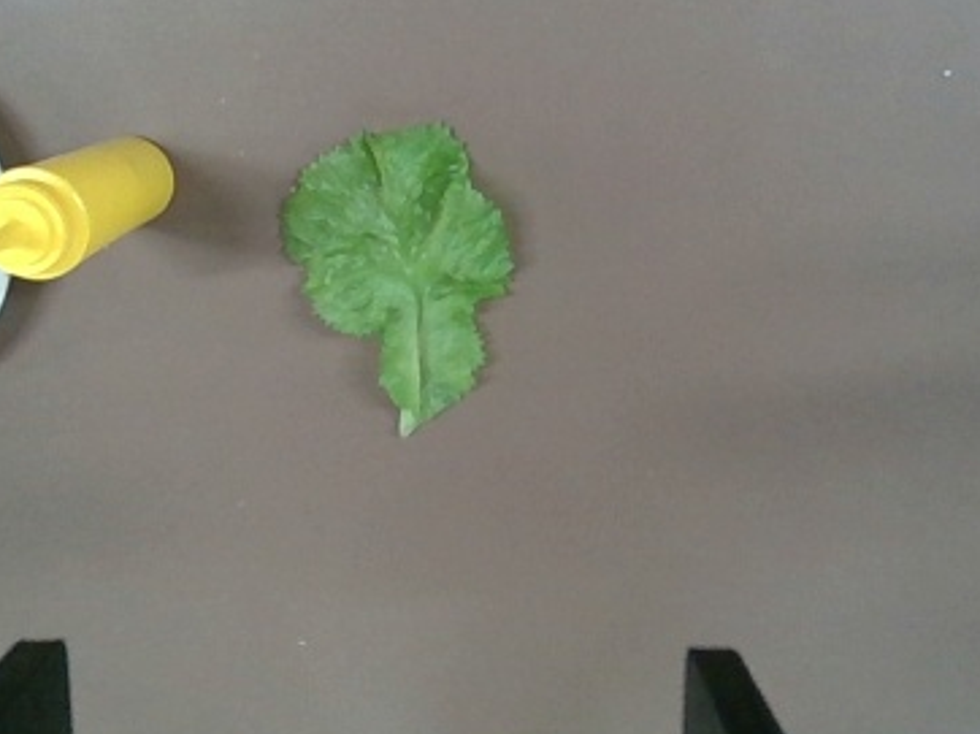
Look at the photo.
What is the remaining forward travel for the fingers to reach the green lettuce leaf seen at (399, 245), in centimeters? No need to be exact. 40
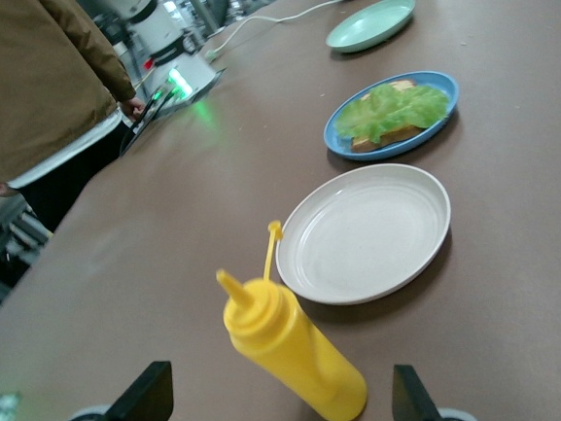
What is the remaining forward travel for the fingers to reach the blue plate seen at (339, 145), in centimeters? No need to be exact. 41
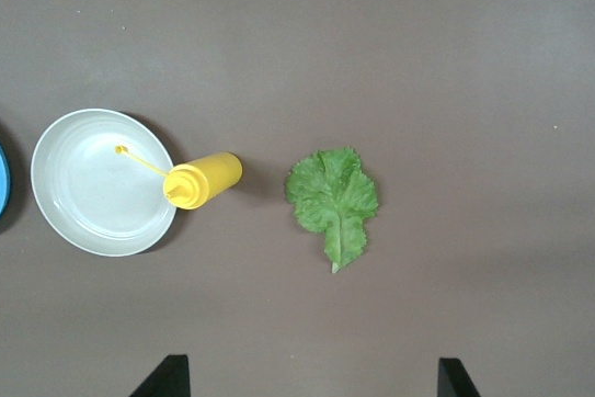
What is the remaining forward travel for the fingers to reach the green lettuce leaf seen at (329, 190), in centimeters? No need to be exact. 41
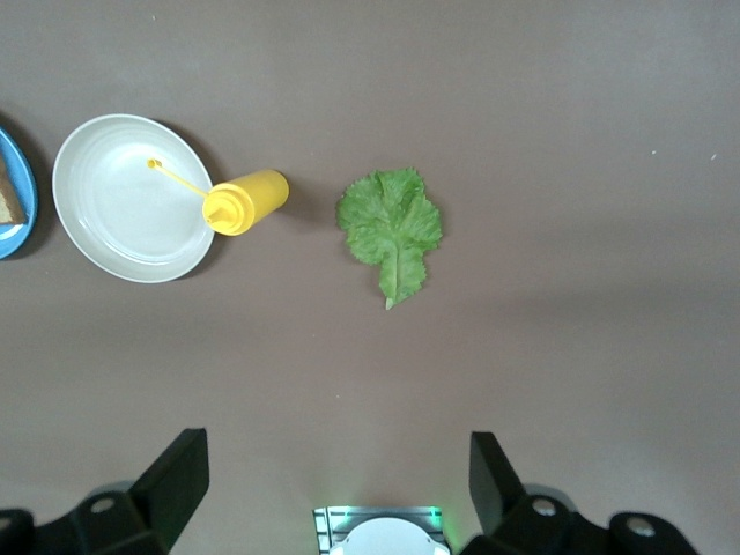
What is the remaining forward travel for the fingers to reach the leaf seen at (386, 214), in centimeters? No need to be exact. 37
